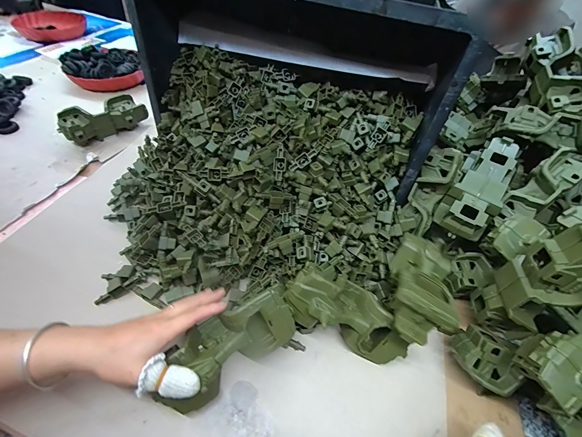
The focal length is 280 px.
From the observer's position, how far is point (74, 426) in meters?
0.334

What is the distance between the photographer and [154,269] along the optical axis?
0.450 meters

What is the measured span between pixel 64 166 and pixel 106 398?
523 mm

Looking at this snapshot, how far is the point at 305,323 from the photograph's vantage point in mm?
381

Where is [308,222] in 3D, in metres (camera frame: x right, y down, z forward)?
(0.030, 0.007, 0.477)

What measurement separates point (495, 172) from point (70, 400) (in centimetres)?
68.2

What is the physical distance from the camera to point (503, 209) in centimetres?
45.2

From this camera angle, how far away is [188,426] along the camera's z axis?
0.339 meters

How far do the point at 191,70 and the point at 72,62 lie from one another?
0.551m

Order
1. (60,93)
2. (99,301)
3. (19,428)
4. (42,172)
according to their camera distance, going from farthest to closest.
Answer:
(60,93), (42,172), (99,301), (19,428)

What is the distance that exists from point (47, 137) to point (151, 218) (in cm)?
53.5

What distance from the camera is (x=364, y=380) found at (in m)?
0.391

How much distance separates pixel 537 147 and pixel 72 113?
39.34 inches

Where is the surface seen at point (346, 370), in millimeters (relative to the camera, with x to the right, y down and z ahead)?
(78, 213, 397)

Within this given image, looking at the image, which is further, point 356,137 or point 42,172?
point 42,172

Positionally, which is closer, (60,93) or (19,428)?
(19,428)

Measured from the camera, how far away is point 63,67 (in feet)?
2.666

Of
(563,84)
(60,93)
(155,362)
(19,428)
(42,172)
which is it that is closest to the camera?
(155,362)

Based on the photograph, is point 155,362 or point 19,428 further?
point 19,428

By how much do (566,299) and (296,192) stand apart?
37.6 cm

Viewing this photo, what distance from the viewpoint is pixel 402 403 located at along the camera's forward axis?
1.245 feet

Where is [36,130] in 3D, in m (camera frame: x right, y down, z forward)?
(-0.678, -0.235, 0.738)

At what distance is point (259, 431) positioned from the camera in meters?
0.344
